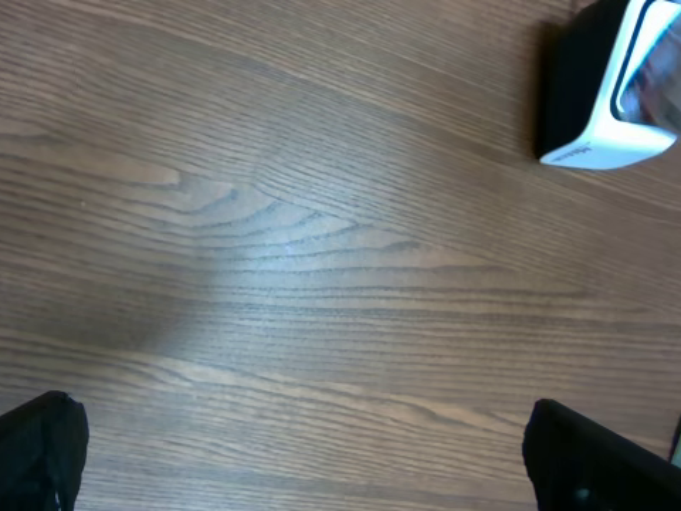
* **camera-to-point (x=365, y=280) distance:** 35 cm.
* **camera-to-point (x=180, y=50) distance:** 30 cm.
* **camera-to-point (x=68, y=315) distance:** 28 cm.
* **camera-to-point (x=525, y=294) distance:** 41 cm.
* **camera-to-point (x=281, y=361) distance:** 33 cm.
* **camera-to-point (x=327, y=378) distance:** 34 cm.
* **point (x=168, y=324) camera distance:** 30 cm.
